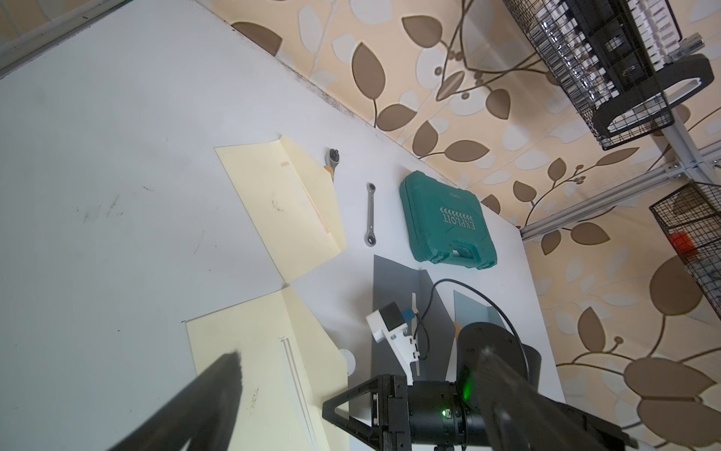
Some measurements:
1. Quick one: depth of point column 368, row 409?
32.1 cm.
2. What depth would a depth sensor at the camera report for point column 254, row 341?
30.7 cm.
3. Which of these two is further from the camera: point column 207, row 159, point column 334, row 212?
Point column 334, row 212.
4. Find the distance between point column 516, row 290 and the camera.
70.2 cm.
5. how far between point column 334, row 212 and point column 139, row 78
34.1 cm.
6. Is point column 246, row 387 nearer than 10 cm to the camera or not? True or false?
False.
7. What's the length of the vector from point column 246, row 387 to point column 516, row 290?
70.4 cm.
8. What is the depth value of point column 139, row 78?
36.7 cm.
